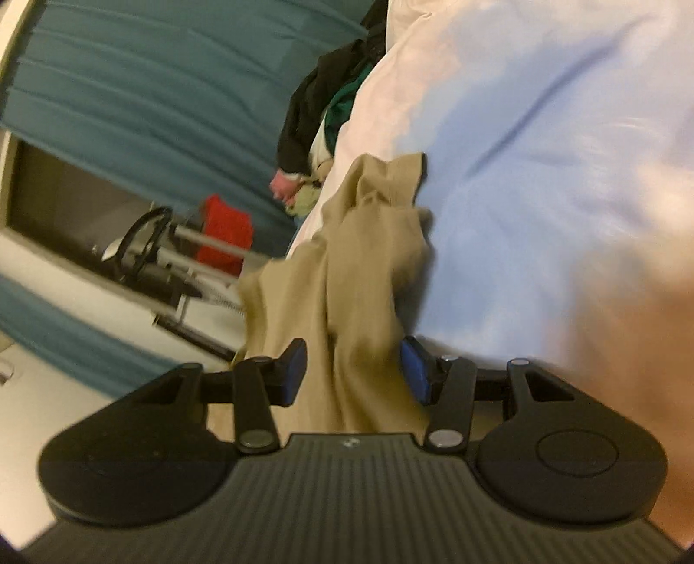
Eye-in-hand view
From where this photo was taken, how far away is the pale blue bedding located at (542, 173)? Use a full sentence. The camera's distance to the pale blue bedding located at (542, 173) comes out to 116 mm.
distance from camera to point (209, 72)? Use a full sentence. Measured from the camera, point (209, 72) is 1112 mm away.
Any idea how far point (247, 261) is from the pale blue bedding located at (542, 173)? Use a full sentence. Measured point to point, point (247, 261) and the pale blue bedding located at (542, 173) are 1069 mm apart.
